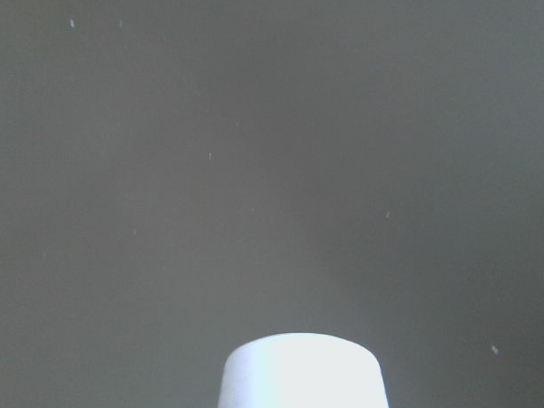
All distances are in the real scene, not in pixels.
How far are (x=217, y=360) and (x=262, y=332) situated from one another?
0.057 metres

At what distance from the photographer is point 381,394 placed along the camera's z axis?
131 millimetres

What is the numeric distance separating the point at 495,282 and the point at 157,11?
1.218 ft

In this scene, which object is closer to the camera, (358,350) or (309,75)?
(358,350)

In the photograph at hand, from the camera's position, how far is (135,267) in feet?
1.278

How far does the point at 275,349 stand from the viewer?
0.409 feet

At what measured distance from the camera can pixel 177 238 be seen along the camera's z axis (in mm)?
379

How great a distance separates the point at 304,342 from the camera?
12.9 cm

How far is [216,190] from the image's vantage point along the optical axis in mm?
364

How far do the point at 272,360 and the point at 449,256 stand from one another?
29.2cm

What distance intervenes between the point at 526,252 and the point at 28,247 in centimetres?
45.8

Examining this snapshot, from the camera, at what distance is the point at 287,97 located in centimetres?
33.8

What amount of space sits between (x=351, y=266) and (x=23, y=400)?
1.255 ft

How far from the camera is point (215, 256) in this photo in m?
0.381

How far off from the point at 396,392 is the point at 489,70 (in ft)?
1.015

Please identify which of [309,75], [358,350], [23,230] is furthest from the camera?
[23,230]

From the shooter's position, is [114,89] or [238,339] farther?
[238,339]

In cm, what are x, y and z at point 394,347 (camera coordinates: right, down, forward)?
(11.8, 13.8, 39.6)

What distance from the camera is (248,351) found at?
130 millimetres

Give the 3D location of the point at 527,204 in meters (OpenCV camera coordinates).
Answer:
(0.218, 0.000, 0.350)

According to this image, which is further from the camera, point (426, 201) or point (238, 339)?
point (238, 339)

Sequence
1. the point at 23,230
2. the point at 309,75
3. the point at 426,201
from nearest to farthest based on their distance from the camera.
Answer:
the point at 309,75 < the point at 426,201 < the point at 23,230

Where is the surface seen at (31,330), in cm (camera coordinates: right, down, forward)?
(-24.5, 12.9, 41.7)
